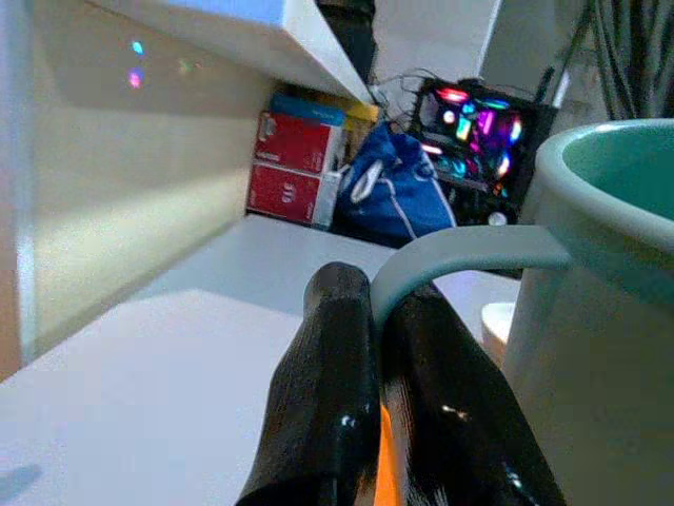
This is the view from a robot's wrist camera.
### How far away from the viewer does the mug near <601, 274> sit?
The depth is 7.0 cm.

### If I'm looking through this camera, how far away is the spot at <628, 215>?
Depth: 6.3 cm.

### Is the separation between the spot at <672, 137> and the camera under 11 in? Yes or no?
yes

